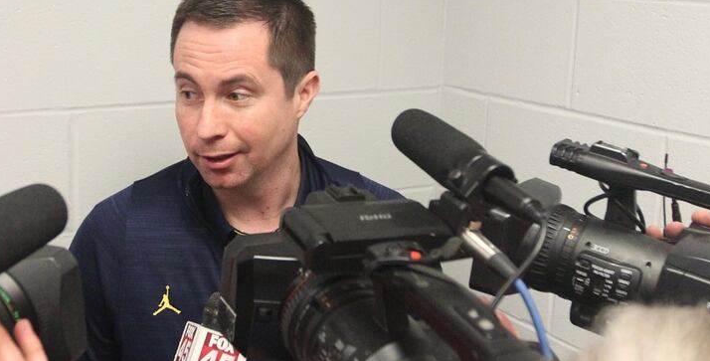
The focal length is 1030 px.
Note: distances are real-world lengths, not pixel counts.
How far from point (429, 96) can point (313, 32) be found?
705 millimetres

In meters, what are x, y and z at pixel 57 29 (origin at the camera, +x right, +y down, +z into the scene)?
(-0.59, -0.30, 2.04)

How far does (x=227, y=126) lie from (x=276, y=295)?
0.67 m

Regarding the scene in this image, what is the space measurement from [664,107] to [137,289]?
113cm

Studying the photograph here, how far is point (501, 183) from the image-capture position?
42.6 inches

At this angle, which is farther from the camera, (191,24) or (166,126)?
(166,126)

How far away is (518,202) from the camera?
41.7 inches

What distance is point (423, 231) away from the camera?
41.7 inches

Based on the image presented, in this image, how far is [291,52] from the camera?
191 cm

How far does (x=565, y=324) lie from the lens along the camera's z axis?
245 cm

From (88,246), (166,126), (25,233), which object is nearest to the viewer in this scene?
(25,233)

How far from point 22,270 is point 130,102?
129 centimetres

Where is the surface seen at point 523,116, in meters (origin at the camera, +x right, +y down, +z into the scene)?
(0.39, -0.15, 2.47)

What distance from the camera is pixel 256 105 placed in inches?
71.9

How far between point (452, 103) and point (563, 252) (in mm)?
1323

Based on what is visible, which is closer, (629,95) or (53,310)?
(53,310)

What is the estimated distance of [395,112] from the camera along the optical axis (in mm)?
2577

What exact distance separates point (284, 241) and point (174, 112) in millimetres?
1111

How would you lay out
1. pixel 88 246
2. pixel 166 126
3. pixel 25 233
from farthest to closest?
pixel 166 126, pixel 88 246, pixel 25 233

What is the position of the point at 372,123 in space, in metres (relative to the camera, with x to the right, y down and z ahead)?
(0.04, -0.14, 2.54)

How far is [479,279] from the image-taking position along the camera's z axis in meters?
1.36

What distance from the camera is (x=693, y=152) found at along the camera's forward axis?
2.11 meters

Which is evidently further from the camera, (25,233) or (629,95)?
(629,95)
